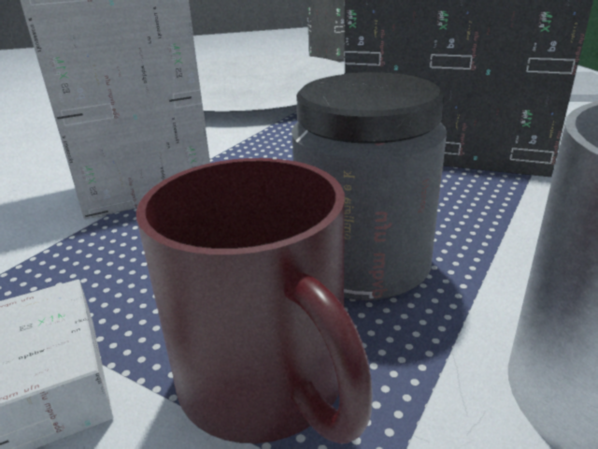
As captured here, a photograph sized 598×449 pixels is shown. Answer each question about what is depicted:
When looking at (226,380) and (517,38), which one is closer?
(226,380)

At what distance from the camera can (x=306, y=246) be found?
6.23 inches

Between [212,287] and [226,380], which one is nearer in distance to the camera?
[212,287]

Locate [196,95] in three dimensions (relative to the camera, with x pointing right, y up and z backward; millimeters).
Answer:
(-71, 89, -348)

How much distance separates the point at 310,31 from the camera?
0.74 m

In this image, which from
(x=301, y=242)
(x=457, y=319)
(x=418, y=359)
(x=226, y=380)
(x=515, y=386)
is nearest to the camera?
(x=301, y=242)

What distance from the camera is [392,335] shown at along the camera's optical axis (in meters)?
0.24

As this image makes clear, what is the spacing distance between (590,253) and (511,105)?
0.25 m

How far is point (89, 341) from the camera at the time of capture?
0.21 metres

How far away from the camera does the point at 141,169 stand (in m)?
0.35

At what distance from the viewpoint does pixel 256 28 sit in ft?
3.33

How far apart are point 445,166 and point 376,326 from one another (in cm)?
20.6

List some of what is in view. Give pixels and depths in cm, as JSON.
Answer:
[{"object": "mug", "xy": [249, 297], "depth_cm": 15.9}]

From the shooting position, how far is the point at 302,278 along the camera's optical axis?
0.16m

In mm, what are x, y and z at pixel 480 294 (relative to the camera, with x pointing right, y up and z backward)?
(97, -37, -268)

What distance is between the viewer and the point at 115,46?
1.028 ft

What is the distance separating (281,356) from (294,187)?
0.07m

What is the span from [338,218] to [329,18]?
616 millimetres
